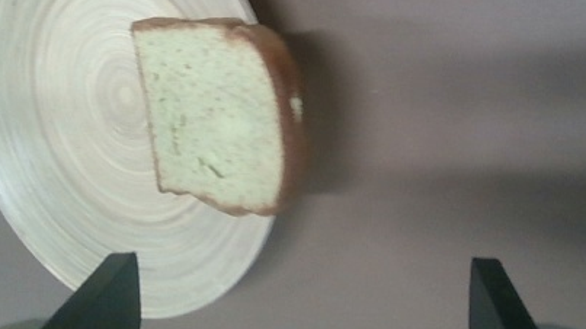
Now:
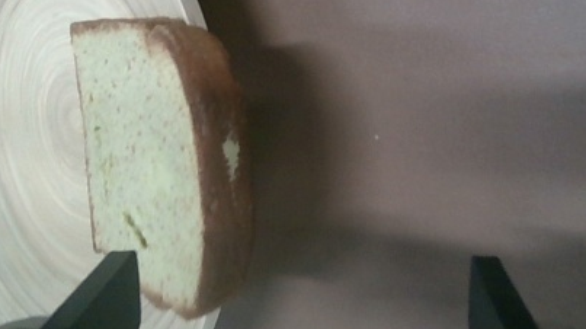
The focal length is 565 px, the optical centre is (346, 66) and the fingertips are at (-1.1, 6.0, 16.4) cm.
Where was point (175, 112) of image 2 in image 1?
[255, 82]
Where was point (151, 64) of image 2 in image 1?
[232, 52]
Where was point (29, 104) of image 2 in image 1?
[77, 86]
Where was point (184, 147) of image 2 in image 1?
[263, 104]
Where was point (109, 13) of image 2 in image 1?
[159, 13]
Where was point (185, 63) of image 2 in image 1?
[264, 50]
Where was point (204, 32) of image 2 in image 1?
[264, 28]
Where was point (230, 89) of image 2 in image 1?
[292, 65]
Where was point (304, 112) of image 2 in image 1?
[322, 79]
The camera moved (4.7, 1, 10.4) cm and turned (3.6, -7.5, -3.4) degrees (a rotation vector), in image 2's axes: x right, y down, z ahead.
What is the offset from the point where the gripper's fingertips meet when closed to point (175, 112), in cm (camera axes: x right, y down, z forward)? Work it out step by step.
Match in image 1: (255, 82)
Lens distortion: small
Without the rotation = (255, 82) rotated by (-3.6, 7.5, 3.4) degrees = (328, 114)
Shift in x = 328 − 175 = 153 px
Pixels from centre = 328 − 346 = -18 px
Depth = (focal length × move right − pixels from centre × move ahead) / shift = (565 × 4.7 − (-18) × 10.4) / 153 = (2655.5 − (-187.2)) / 153 = 2842.7 / 153 = 18.6 cm
Right of the camera = (x − centre x) × depth / focal length = (175 − 346) × 18.6 / 565 = -5.6 cm
Down from the camera = (y − centre y) × depth / focal length = (112 − 66) × 18.6 / 565 = 1.5 cm
Offset = (right, down, depth) − fingertips = (-5.6, 1.5, 18.6) − (-1.1, 6.0, 16.4) = (-4.5, -4.5, 2.2) cm
Between the fingers? no
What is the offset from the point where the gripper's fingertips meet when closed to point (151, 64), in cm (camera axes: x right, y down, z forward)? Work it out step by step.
Match in image 1: (232, 52)
Lens distortion: small
Without the rotation = (232, 52) rotated by (-3.6, 7.5, 3.4) degrees = (307, 83)
Shift in x = 307 − 151 = 156 px
Pixels from centre = 307 − 346 = -39 px
Depth = (focal length × move right − pixels from centre × move ahead) / shift = (565 × 4.7 − (-39) × 10.4) / 156 = (2655.5 − (-405.6)) / 156 = 3061.1 / 156 = 19.6 cm
Right of the camera = (x − centre x) × depth / focal length = (151 − 346) × 19.6 / 565 = -6.8 cm
Down from the camera = (y − centre y) × depth / focal length = (64 − 66) × 19.6 / 565 = -0.1 cm
Offset = (right, down, depth) − fingertips = (-6.8, -0.1, 19.6) − (-1.1, 6.0, 16.4) = (-5.7, -6.1, 3.2) cm
Between the fingers? no
